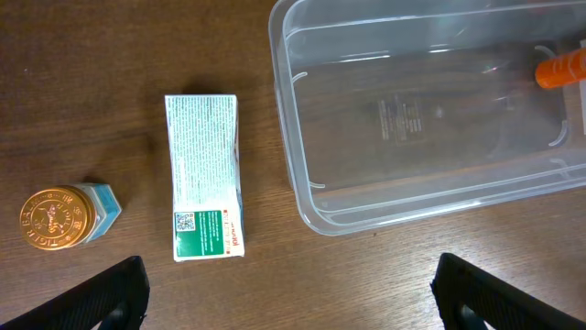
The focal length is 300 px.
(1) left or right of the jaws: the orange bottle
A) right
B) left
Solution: A
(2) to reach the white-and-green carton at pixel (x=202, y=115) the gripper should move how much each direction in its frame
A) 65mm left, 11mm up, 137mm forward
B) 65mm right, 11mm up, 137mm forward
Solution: A
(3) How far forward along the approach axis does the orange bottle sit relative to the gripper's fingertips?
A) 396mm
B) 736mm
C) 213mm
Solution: C
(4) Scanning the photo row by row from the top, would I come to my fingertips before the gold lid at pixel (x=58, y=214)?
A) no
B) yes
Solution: A
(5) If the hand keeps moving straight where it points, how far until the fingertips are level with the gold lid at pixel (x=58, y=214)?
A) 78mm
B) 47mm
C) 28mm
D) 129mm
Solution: A
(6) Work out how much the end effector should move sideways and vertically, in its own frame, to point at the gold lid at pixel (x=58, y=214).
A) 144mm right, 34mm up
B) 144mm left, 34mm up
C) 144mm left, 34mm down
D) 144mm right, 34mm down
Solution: C
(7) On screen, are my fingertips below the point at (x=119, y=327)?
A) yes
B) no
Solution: B
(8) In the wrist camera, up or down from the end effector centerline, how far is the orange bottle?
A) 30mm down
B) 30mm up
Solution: B
